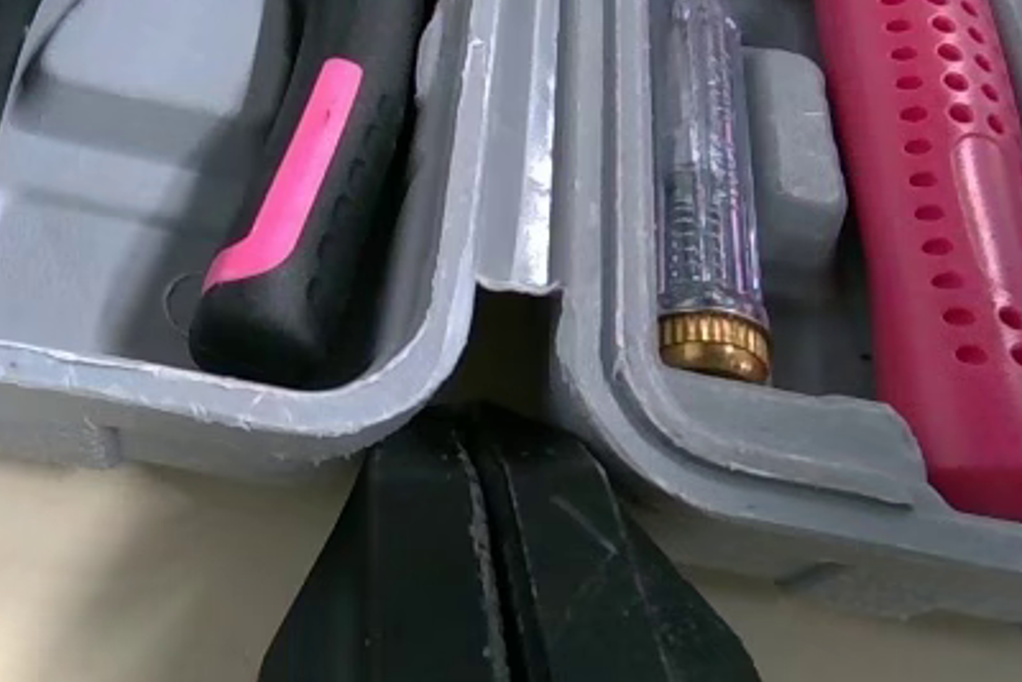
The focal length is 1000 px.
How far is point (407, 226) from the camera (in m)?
0.088
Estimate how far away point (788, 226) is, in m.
0.106
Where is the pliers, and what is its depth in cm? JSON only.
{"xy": [346, 39], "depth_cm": 9.5}
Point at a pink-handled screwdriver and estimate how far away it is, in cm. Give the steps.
Location: (969, 187)
Opposite edges: (849, 170), (1017, 118)
Size in pixels = sqrt((1017 - 849)^2 + (170 - 118)^2) = 176 px
Real size ≈ 1.8 cm
Distance = focal length * real size / size in pixels = 1000 * 1.8 / 176 = 10.2 cm
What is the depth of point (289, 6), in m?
0.108
